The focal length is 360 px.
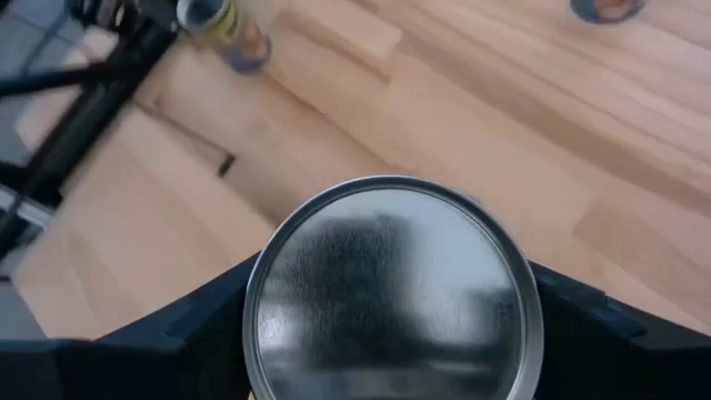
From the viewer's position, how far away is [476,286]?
82 millimetres

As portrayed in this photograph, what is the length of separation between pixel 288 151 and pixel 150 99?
9.85 inches

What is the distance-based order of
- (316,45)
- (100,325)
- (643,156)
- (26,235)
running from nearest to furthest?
(100,325) < (643,156) < (316,45) < (26,235)

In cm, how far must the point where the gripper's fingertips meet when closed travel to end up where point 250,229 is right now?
17.1

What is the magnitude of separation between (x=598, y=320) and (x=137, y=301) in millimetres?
303

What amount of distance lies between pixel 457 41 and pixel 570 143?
165 millimetres

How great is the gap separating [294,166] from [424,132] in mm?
155

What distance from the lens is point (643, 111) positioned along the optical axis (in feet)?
1.094

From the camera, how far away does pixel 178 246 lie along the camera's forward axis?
27.5 centimetres

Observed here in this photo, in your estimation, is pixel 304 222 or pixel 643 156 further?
pixel 643 156

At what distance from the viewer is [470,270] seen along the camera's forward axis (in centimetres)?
8.3

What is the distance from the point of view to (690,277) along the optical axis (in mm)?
297

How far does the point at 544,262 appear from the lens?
1.083ft

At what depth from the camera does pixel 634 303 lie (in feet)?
0.997

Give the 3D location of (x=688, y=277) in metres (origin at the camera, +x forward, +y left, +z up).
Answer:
(0.298, -0.280, -0.062)

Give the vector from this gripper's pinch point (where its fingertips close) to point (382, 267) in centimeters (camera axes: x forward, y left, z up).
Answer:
(-2.5, 0.4, 0.3)

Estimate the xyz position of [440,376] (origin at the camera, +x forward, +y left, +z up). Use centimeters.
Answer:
(7.7, -1.9, -3.7)

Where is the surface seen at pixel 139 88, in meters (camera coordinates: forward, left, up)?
(0.534, 0.318, 0.171)

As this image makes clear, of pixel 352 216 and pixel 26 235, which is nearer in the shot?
pixel 352 216

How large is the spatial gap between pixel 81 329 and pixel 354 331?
31.0cm

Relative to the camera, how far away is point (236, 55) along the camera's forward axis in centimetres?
45.1

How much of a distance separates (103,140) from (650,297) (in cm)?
68.5

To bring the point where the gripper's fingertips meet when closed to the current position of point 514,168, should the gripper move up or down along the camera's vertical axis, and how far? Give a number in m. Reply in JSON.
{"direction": "up", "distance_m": 0.053}

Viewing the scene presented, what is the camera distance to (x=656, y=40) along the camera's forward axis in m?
0.344

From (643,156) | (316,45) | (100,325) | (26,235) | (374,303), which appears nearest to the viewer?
(374,303)

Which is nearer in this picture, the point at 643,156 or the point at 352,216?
the point at 352,216

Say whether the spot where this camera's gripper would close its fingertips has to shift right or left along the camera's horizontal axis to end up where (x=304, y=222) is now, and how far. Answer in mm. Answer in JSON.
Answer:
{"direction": "left", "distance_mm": 22}
